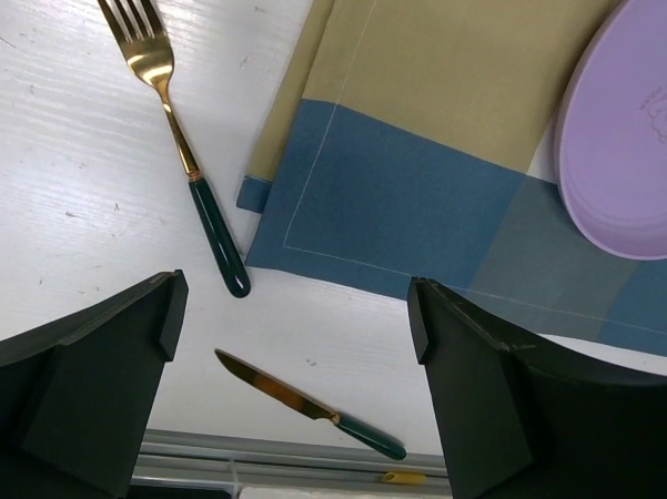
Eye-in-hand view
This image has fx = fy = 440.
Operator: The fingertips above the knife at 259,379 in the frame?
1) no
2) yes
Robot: 2
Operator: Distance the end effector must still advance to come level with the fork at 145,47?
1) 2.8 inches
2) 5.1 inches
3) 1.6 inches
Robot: 2
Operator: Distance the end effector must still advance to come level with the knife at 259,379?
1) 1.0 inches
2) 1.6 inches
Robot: 2
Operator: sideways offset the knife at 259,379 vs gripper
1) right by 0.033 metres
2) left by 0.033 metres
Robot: 2
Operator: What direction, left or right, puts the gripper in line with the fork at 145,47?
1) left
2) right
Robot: 1
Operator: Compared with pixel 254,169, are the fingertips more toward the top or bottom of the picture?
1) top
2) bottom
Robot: 2
